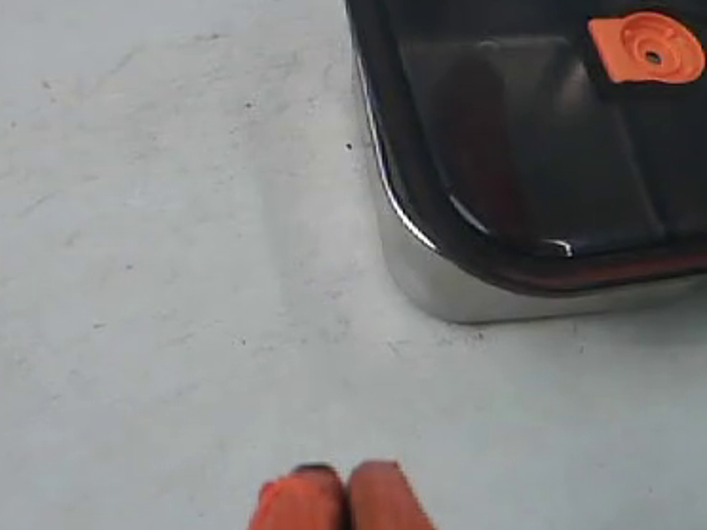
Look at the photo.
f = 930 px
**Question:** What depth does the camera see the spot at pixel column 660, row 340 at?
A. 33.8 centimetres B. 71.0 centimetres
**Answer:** A

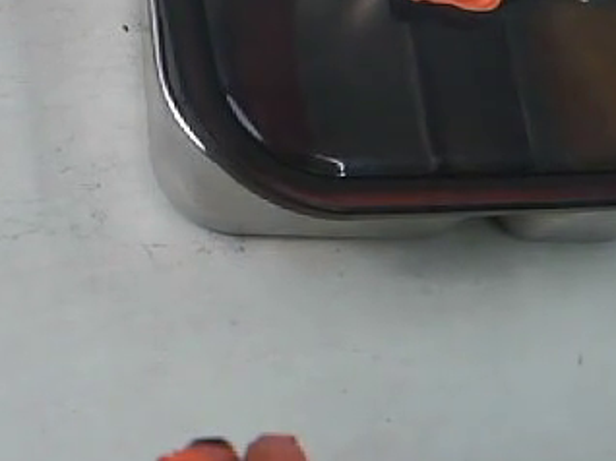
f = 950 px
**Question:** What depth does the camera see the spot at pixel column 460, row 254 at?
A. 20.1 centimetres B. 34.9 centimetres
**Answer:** B

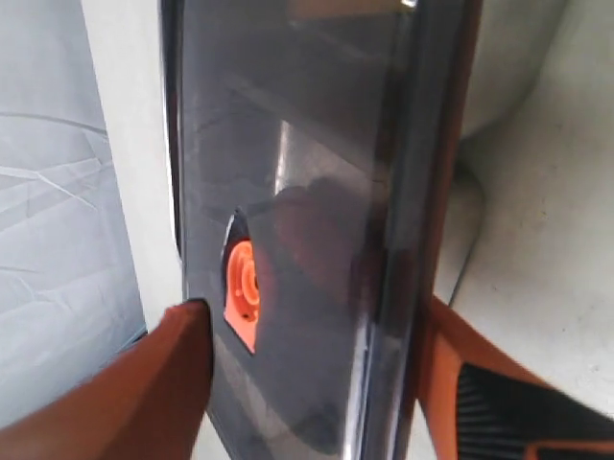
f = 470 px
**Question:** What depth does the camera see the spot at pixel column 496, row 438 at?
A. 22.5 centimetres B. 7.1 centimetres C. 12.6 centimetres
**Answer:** B

